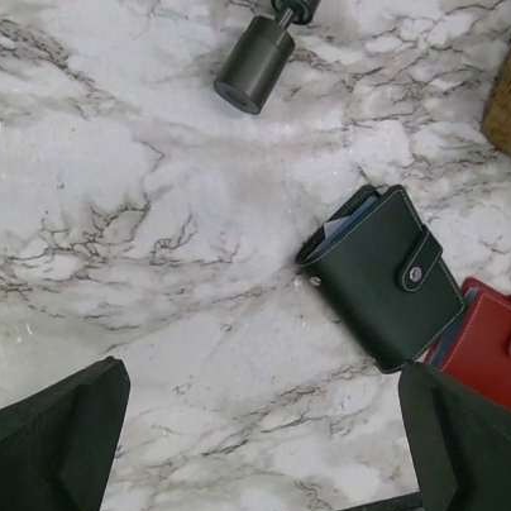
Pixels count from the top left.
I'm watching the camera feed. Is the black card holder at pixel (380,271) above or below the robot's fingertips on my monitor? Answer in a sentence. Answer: In the frame, the black card holder at pixel (380,271) is above the robot's fingertips.
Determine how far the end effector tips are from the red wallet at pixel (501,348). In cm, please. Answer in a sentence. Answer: It measures 26cm.
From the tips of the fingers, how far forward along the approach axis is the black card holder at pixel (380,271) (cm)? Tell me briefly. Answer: 13cm or so.
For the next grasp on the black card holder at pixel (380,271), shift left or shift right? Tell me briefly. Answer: Right!
